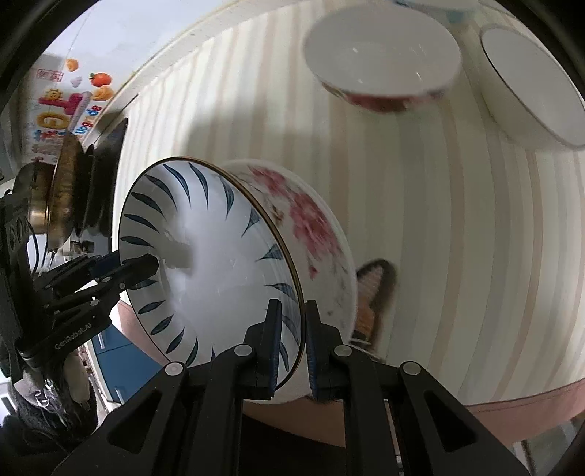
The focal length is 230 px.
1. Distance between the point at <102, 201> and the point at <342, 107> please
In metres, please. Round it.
Straight line: 0.55 m.
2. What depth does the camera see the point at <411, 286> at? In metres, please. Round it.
Looks like 0.15 m.
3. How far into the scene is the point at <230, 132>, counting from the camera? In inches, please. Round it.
9 in from the camera.
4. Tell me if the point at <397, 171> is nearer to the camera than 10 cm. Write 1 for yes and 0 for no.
0
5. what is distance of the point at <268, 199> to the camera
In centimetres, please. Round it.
Close to 14 cm.
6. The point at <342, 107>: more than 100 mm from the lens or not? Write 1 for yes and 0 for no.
1
